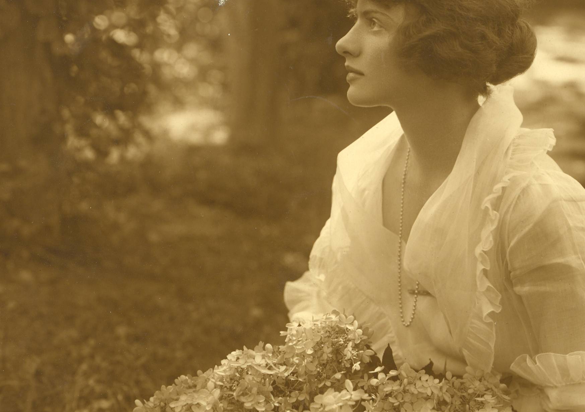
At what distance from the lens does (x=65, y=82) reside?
4.00m

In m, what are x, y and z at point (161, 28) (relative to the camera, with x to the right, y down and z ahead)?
(-0.63, -0.87, 4.22)

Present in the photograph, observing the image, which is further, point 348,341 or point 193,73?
point 193,73

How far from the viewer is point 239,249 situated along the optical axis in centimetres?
469

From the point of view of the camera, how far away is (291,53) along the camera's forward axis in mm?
4764

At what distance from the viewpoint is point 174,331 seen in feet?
12.9

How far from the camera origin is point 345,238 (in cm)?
226

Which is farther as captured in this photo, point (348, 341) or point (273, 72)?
point (273, 72)

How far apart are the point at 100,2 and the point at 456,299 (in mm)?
2632

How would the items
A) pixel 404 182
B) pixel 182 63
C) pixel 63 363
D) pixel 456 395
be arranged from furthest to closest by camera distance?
1. pixel 182 63
2. pixel 63 363
3. pixel 404 182
4. pixel 456 395

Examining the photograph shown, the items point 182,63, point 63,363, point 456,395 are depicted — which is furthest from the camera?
point 182,63

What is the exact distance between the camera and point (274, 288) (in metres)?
4.39

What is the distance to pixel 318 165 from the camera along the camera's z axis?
4985 millimetres

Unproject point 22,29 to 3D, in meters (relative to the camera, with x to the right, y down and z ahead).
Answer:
(-1.19, -0.78, 3.88)

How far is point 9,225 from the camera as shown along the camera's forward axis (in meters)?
4.08

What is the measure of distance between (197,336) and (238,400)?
7.04 feet

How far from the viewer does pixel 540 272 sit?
1.82 m

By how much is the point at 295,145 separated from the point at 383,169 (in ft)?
9.45

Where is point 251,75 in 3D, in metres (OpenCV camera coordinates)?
(-0.23, -0.74, 4.88)

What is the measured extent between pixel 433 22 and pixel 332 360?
770mm

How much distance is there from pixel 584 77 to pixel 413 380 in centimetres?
396

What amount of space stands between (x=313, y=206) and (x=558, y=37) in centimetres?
178

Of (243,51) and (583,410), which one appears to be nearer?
(583,410)
